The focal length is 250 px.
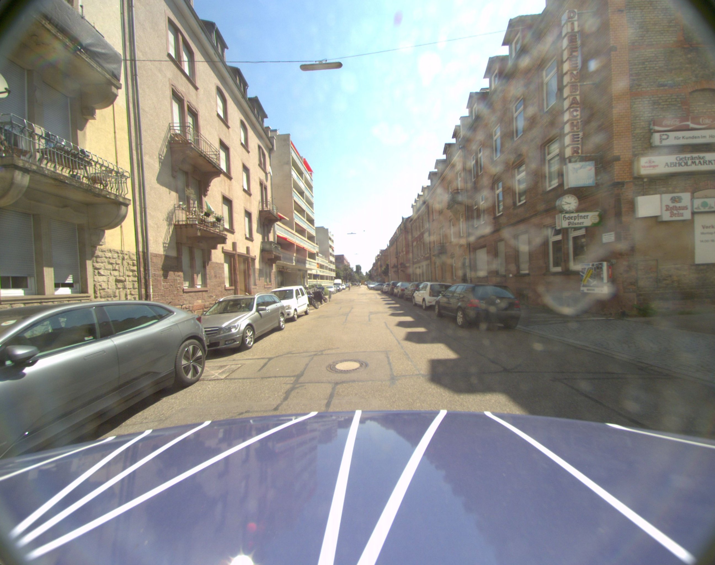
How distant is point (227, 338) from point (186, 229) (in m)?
7.49

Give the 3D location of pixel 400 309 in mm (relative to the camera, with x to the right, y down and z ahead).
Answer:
(2364, 1365, 14347)

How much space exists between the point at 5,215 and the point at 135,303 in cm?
380

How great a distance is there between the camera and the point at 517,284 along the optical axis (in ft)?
43.8

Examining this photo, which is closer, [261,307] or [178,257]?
[261,307]

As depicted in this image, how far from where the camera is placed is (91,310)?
24.3ft

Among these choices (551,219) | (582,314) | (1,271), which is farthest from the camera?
(551,219)

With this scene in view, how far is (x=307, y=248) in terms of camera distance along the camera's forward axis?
107 ft

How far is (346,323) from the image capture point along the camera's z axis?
34.1 ft

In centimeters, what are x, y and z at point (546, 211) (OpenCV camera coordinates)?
(812, -319, 1087)

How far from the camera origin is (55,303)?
6.51 meters

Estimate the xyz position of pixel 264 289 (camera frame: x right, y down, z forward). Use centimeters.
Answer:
(-801, 37, 2127)

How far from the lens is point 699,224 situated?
774 centimetres

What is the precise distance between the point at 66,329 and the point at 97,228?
6.80m

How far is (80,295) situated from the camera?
285 inches

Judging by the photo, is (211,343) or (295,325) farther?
(295,325)

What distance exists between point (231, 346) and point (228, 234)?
11967 millimetres

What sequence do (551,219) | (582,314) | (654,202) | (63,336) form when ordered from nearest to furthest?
(63,336) < (654,202) < (582,314) < (551,219)

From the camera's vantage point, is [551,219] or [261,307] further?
[551,219]

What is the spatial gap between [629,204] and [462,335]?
6707 millimetres

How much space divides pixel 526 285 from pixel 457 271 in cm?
988

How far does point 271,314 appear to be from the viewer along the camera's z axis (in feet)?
27.1

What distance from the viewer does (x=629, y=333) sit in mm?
6776
